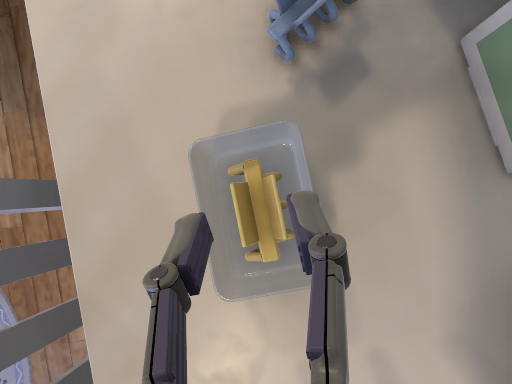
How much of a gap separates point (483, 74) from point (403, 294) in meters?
0.160

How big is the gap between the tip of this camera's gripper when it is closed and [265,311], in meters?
0.129

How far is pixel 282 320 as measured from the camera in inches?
9.23

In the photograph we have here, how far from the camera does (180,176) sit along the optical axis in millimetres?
245

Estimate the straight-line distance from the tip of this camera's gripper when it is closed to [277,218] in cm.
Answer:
6.6

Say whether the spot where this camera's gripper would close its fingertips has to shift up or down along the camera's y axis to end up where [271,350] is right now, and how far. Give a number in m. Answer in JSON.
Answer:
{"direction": "down", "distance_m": 0.099}

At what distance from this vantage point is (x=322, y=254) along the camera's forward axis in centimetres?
9.6

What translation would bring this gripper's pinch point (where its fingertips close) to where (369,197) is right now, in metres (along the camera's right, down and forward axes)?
(0.085, -0.014, 0.101)

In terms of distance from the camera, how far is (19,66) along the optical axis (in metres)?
1.128

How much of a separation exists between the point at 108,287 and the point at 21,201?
0.549ft

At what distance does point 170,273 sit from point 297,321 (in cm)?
15.7

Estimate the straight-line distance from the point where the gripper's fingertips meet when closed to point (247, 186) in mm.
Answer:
80

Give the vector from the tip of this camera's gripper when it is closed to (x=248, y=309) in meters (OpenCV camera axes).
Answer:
(-0.002, 0.070, 0.109)

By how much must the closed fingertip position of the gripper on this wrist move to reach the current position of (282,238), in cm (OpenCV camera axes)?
(1.9, 1.0, 6.2)

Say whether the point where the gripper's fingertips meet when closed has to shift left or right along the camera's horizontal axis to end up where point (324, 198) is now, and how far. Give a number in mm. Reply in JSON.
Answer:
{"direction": "right", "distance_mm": 53}

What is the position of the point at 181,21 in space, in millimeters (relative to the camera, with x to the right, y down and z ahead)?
(-58, -133, 247)

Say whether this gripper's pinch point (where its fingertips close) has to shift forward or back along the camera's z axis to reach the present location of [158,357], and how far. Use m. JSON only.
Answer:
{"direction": "back", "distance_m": 0.051}

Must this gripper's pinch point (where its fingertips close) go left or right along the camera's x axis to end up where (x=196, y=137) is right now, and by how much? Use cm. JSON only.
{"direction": "left", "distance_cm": 4.3}

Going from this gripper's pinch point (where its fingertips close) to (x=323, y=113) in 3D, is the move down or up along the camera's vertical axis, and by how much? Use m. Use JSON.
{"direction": "up", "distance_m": 0.076}

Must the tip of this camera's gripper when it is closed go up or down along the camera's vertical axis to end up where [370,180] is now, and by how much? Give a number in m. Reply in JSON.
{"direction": "up", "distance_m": 0.026}
